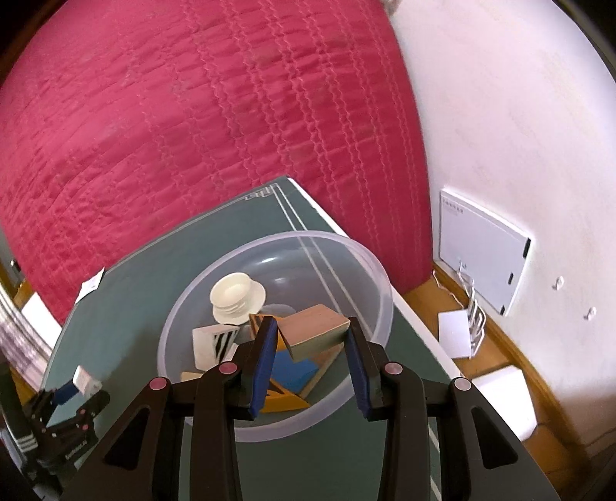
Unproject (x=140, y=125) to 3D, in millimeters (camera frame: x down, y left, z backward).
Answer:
(-362, 447, -434)

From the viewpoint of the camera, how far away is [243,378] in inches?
2.81

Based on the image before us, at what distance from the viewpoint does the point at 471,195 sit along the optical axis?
612 millimetres

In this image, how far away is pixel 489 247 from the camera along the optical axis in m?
0.598

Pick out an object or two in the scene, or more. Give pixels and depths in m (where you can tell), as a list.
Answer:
- plain wooden block (314, 330): 0.108 m
- white threaded cap (237, 295): 0.236 m
- white striped block (214, 341): 0.189 m
- white wall (520, 116)
- blue block (295, 372): 0.146 m
- clear plastic bowl (370, 266)

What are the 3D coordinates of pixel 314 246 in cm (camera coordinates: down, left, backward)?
(-1.7, -0.7, -27.1)

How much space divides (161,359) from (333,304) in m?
0.175

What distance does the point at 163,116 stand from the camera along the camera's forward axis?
0.448 m

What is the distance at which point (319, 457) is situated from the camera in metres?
0.118

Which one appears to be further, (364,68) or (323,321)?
(364,68)

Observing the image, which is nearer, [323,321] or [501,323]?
[323,321]

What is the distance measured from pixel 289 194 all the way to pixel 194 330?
35.1 cm

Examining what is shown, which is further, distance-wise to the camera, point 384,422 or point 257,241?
point 257,241

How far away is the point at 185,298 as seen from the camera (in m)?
0.242

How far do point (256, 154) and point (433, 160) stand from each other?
600mm

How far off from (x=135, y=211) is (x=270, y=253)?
1.786 ft

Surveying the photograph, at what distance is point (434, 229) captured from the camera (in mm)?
891

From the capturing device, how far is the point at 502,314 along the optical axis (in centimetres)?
60.8
